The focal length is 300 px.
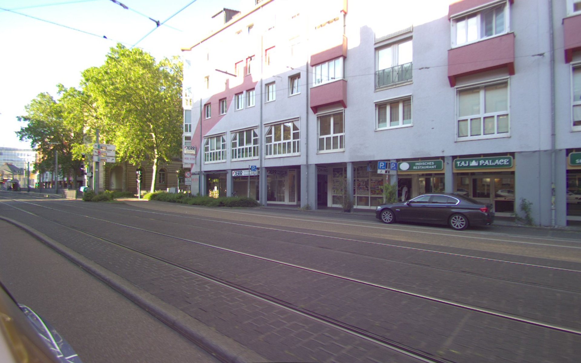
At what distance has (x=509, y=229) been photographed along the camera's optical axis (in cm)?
1248

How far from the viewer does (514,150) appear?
13.1 metres

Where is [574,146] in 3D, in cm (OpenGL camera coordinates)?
(1130, 129, -1184)

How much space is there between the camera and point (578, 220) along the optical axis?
13844mm

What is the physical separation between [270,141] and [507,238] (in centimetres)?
1782

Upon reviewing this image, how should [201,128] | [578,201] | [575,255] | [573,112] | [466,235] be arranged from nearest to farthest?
[575,255] < [466,235] < [573,112] < [578,201] < [201,128]

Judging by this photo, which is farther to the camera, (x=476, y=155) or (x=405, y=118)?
(x=405, y=118)

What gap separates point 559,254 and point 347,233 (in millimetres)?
5512

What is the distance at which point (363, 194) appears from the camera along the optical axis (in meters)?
21.2

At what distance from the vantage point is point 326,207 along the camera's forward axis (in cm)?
2430

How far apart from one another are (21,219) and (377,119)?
18.4 metres

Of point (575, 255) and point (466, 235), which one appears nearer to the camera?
point (575, 255)

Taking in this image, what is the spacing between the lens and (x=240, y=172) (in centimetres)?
2588

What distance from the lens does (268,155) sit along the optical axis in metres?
24.5

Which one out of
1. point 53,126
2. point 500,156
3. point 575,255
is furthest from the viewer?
point 53,126

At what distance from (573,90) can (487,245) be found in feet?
27.8

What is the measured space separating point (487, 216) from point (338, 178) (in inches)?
467

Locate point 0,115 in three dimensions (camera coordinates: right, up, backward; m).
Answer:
(-17.37, 3.86, -18.37)

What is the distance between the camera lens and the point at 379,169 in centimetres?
1670

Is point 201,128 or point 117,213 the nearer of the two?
point 117,213

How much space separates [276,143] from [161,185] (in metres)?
40.2

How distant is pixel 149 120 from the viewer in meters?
34.1

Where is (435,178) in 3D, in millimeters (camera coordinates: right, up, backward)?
(8931, 140, -18045)
